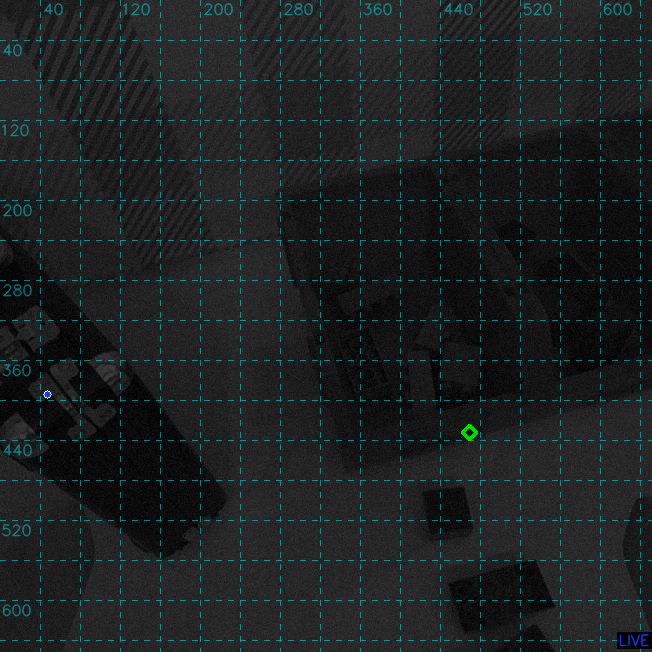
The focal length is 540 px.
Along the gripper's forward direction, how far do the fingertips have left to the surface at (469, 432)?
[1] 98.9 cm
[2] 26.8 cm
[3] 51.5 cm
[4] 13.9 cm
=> 2
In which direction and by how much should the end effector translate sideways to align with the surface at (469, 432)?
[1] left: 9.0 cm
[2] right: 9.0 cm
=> 2
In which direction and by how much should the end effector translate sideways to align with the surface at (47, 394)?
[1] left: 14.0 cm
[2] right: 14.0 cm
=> 1
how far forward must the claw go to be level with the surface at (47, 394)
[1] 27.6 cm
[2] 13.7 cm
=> 2
